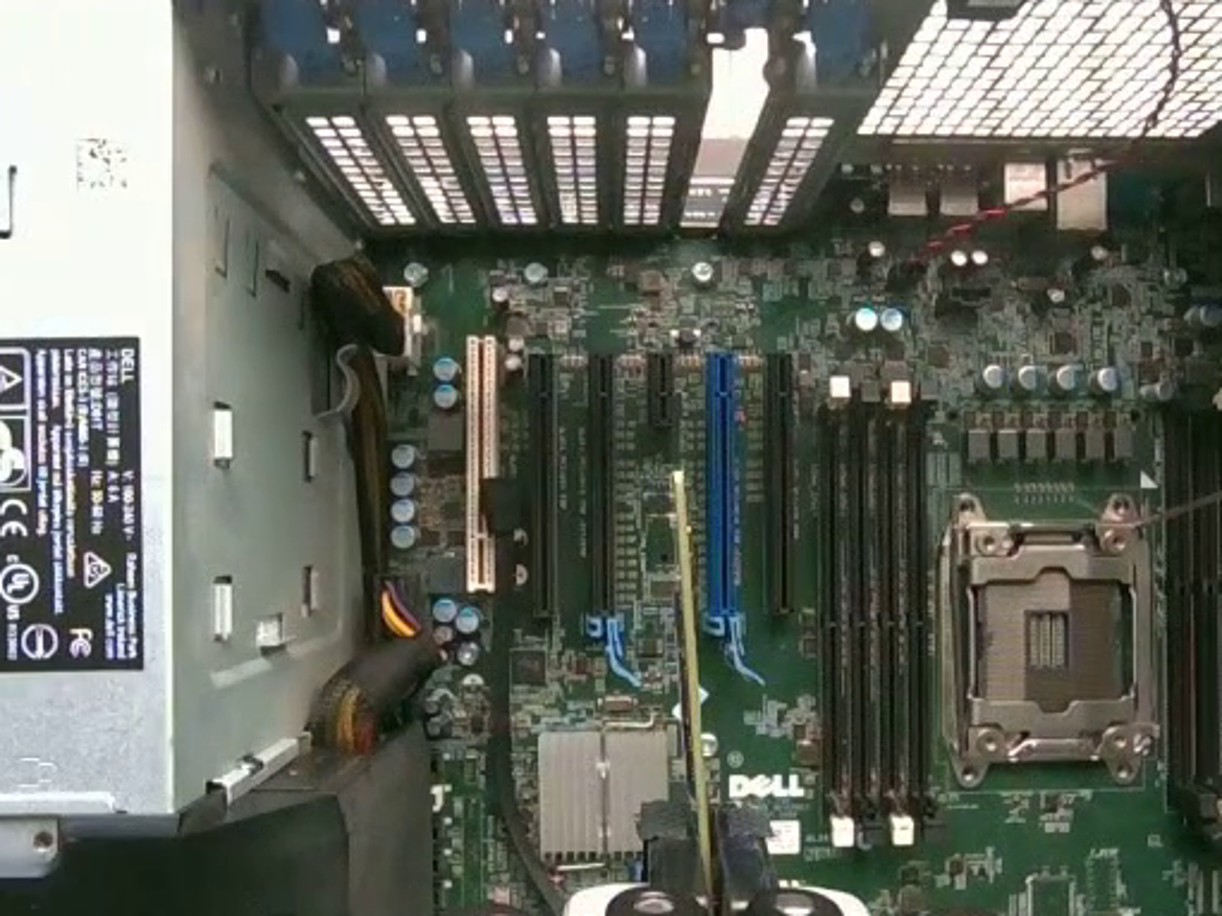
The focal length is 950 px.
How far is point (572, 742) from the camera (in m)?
0.321
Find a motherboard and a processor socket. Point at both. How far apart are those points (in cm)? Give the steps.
Motherboard: pixel (974, 675), depth ~ 32.8 cm
Processor socket: pixel (1043, 603), depth ~ 33.0 cm
Difference across the image ~ 3.6 cm
Depth difference = 33.0 - 32.8 = 0.2 cm
Total distance = sqrt(difference across the image**2 + depth difference**2) = sqrt(3.6**2 + 0.2**2) = 3.6 cm
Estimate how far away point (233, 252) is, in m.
0.215
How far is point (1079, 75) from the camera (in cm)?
25.9
